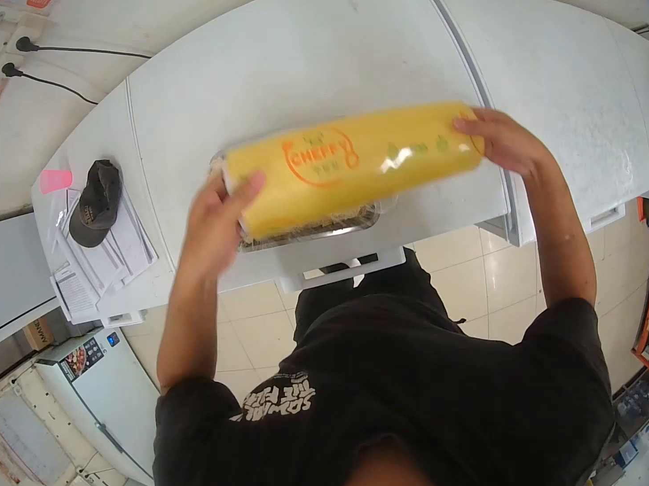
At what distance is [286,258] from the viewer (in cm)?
57.8

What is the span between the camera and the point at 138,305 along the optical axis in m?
0.691

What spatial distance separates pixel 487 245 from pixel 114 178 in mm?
1709

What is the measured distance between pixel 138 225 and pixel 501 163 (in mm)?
796

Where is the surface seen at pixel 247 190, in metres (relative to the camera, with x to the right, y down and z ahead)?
(-0.069, -0.048, 0.237)

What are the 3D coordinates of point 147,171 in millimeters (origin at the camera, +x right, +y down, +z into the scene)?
(-451, -184, 571)

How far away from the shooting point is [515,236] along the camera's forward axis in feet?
1.791

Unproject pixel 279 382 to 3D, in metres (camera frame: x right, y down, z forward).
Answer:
(-0.047, 0.150, 0.262)

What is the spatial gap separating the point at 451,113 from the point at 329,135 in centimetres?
16.0

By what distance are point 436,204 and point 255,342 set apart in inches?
62.35

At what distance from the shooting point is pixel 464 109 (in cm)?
28.7

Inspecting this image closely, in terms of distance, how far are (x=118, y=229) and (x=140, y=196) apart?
0.138 metres

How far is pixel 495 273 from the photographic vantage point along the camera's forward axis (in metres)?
1.379

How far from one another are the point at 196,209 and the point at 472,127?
308 millimetres

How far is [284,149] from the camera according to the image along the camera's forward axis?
0.262 m

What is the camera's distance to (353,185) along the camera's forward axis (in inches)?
10.89

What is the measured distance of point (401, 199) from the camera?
517 millimetres

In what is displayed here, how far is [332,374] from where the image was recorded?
14.29 inches
